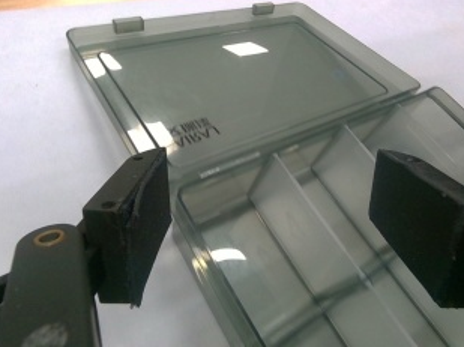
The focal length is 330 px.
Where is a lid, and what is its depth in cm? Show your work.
Pixel: (216, 81)
Edges: (105, 101), (398, 69)
Apparent size = √((398 - 105)² + (101 - 69)²) = 295 px
True size ≈ 20.4 cm
Distance from the camera = focal length · true size / apparent size = 330 · 20.4 / 295 = 22.8 cm
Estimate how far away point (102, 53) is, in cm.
21.0
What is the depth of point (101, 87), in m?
0.19
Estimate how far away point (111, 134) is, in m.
0.18
